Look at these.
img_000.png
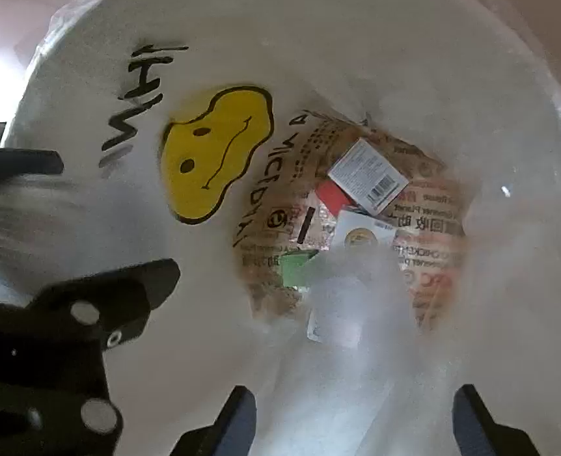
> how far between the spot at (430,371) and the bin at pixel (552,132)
0.201 metres.
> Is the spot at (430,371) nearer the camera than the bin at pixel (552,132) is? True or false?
False.
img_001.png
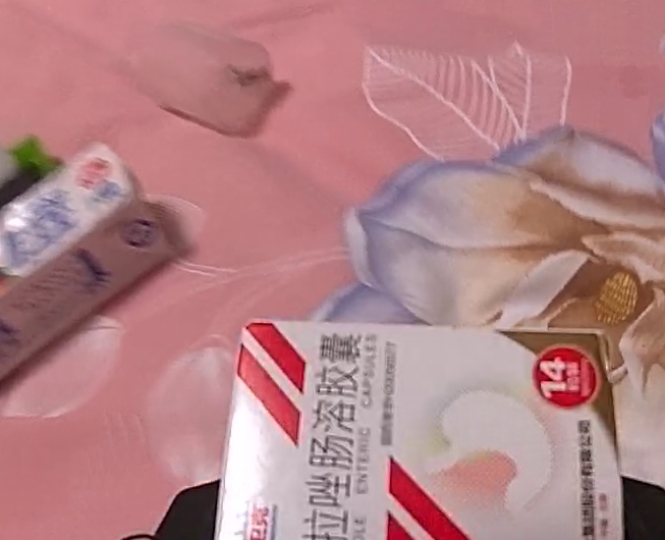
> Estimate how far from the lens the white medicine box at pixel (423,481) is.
0.077 metres.
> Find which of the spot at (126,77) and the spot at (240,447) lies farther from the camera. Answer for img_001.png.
The spot at (126,77).
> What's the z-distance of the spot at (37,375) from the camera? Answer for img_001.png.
0.228 metres.
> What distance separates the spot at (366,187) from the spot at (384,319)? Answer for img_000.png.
0.115 metres.
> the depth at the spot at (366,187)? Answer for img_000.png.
0.321 metres.
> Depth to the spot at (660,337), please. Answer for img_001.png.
0.204 metres.
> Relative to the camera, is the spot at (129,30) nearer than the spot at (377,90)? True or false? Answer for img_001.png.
False.
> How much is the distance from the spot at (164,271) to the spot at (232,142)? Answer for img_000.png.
0.161 metres.
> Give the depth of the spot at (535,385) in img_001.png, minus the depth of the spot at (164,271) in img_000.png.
-0.042 metres.
